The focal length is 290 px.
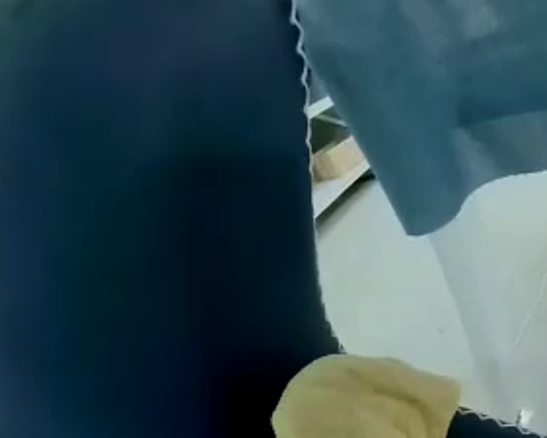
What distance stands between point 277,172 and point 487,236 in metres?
0.97

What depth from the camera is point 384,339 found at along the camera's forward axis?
2.406 feet

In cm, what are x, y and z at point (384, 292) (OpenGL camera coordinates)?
(36.6, -23.4, -90.5)

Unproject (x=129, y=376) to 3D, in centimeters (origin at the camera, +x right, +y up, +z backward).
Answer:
(-7.3, -7.0, -12.4)

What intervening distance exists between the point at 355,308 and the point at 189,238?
89.8cm

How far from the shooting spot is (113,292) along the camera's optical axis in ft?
0.39

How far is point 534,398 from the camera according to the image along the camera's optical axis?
350 mm

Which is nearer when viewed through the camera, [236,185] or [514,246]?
[236,185]

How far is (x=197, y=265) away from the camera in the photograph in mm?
130

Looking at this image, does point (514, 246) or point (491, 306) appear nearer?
point (491, 306)

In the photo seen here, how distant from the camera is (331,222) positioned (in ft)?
5.41

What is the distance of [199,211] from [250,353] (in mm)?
72

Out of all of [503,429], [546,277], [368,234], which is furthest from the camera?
[368,234]

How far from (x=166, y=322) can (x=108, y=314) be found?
0.083ft

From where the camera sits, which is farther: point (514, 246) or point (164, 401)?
point (514, 246)

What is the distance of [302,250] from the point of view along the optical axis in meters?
0.15

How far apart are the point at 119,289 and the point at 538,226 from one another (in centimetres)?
106.6

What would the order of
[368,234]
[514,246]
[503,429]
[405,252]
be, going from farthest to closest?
1. [368,234]
2. [405,252]
3. [514,246]
4. [503,429]

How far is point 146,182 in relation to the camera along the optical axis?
0.12m

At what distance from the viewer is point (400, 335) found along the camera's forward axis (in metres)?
0.71

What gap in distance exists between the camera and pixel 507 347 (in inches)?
18.92

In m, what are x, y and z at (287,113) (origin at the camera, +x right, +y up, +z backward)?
(0.005, 0.049, -0.143)

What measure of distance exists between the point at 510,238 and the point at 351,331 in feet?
1.97
